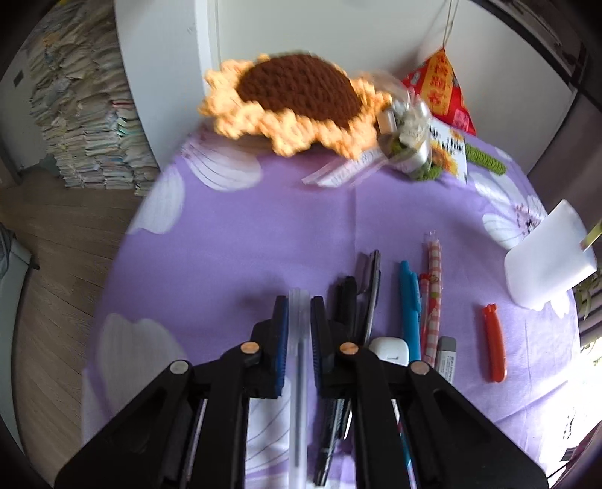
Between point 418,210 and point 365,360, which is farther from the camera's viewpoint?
point 418,210

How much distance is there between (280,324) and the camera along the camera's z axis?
3.74 inches

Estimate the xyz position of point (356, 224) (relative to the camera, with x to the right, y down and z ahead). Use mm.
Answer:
(42, -16, 176)

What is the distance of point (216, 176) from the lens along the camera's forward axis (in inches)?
7.59

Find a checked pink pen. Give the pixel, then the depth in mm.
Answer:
[434,278], 150 mm

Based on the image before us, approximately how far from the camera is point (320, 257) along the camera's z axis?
160 millimetres

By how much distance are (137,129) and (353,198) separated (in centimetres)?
81.5

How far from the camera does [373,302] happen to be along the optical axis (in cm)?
13.7

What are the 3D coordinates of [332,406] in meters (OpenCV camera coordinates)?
(0.017, 0.089, 0.105)

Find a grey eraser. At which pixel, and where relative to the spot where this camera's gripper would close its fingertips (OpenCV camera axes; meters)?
(447, 356), offset (0.097, 0.039, -0.012)

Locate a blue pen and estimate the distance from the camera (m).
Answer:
(410, 297), 0.137 m

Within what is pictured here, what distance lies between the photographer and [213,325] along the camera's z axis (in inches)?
5.07

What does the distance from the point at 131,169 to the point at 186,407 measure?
1031mm

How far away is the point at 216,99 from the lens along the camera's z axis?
17.3cm

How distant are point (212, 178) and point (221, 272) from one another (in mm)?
94

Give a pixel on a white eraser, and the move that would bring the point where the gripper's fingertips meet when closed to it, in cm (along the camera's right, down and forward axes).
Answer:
(389, 350), offset (4.9, 2.3, -1.8)

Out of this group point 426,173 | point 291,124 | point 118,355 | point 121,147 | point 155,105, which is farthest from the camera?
point 121,147

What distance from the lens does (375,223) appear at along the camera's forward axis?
7.01 inches

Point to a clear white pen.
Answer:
(299, 339)

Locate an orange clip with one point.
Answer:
(495, 346)

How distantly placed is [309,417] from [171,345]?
0.308 feet

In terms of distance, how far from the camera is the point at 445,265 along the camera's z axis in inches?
6.46

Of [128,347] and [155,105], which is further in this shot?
[155,105]
